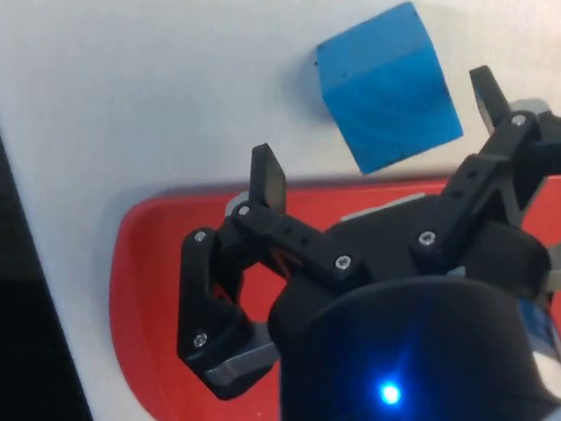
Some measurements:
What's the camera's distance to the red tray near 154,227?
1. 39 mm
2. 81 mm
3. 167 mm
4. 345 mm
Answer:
4
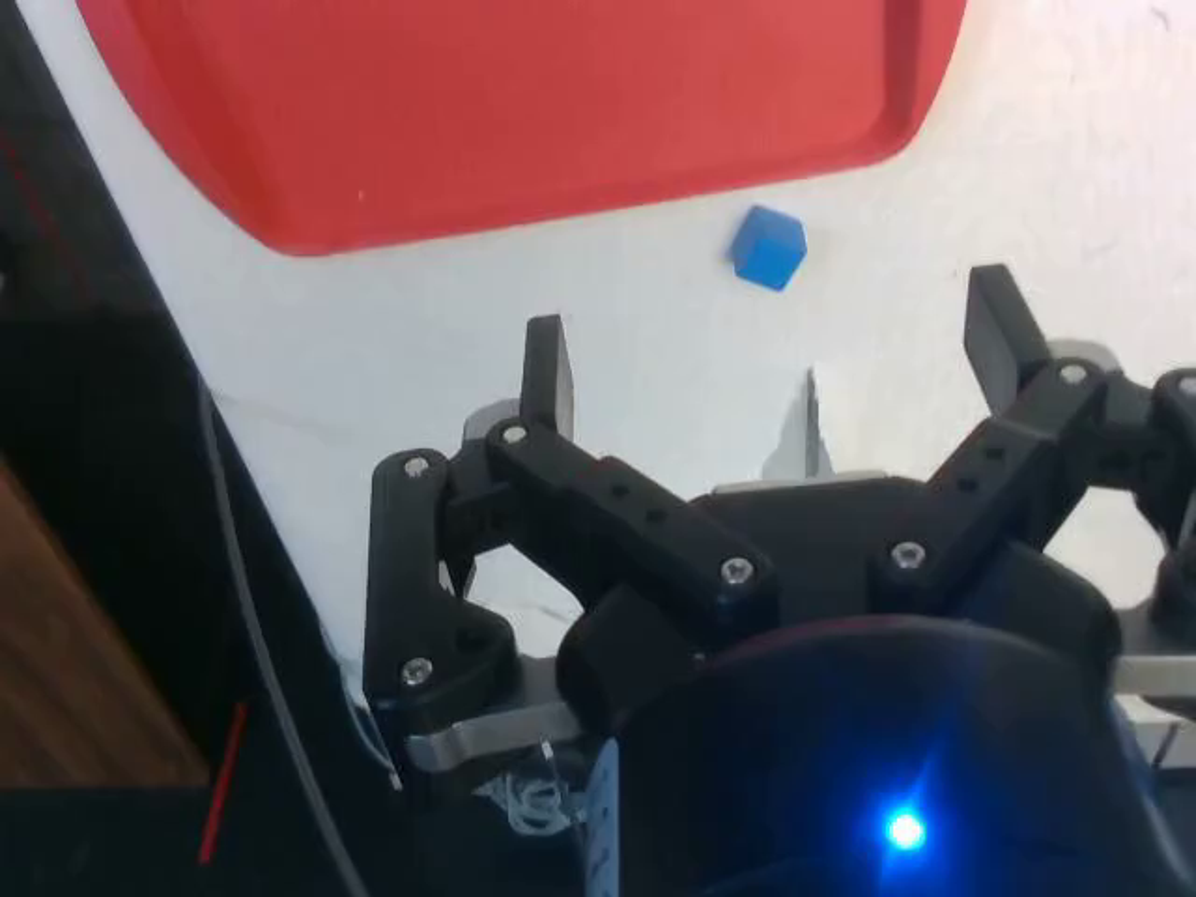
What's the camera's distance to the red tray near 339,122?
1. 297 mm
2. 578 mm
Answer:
2
